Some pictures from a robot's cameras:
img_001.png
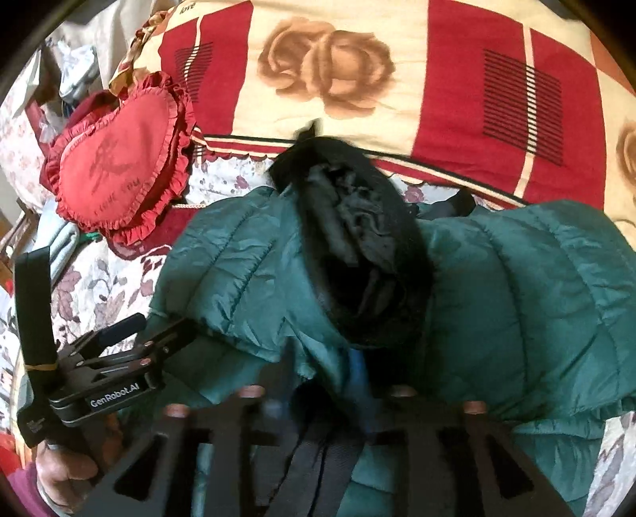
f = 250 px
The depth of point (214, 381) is 5.9 inches.
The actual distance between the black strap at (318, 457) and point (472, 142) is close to 12.5 inches.
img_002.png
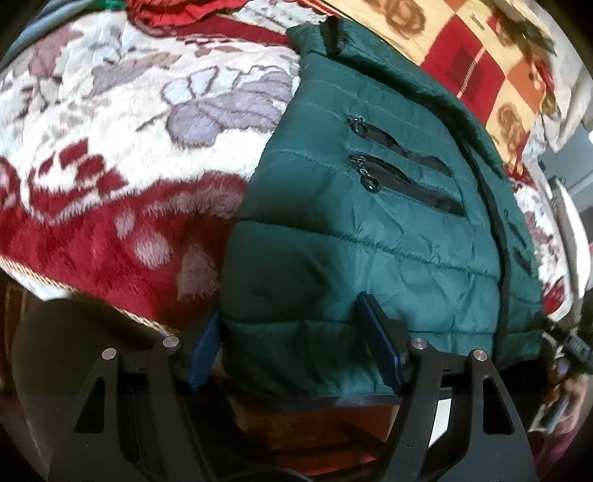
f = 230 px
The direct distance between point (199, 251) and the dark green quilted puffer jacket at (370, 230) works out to 3.6 inches.
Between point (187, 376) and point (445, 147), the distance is 10.7 inches.
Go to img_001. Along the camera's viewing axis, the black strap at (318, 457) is 4.4 inches out.
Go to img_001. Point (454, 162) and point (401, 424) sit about 10.5 inches from each other.
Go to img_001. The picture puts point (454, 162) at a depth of 8.7 inches.
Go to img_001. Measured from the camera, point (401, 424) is 2.5 inches away.
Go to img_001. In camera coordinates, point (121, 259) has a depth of 15.1 inches.
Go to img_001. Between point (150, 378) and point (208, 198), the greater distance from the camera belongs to point (208, 198).
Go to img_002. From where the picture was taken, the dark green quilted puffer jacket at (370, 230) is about 4.6 inches away.
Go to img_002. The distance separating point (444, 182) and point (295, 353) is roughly 6.8 inches.
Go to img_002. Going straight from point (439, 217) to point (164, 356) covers 6.8 inches.
